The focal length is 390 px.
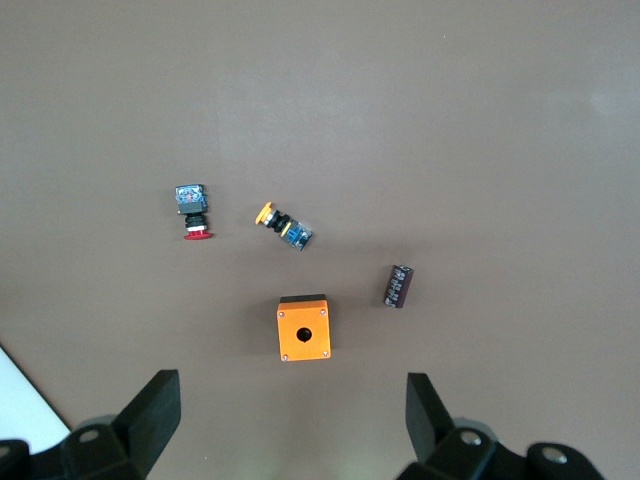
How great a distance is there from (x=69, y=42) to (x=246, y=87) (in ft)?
0.81

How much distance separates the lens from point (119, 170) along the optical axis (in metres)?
0.56

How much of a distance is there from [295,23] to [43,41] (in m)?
0.35

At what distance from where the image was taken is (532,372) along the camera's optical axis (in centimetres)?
64.5

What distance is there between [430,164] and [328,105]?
17.4 centimetres

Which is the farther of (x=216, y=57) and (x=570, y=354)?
(x=570, y=354)

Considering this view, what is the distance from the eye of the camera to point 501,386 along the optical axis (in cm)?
64.8

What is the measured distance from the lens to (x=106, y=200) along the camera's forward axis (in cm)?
56.9

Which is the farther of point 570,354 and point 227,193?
point 570,354

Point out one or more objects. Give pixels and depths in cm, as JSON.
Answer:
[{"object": "orange box", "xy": [303, 330], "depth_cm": 56.3}]

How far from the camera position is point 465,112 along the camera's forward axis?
22.18 inches

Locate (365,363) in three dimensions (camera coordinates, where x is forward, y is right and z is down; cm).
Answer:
(63.3, 7.0, 20.0)

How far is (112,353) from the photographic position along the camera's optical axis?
2.018ft

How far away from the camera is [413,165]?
0.57 m

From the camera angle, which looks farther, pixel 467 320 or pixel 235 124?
pixel 467 320

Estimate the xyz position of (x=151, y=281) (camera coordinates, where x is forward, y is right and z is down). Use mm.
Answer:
(595, -264, 62)

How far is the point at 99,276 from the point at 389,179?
0.47 metres

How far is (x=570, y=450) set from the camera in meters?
0.10
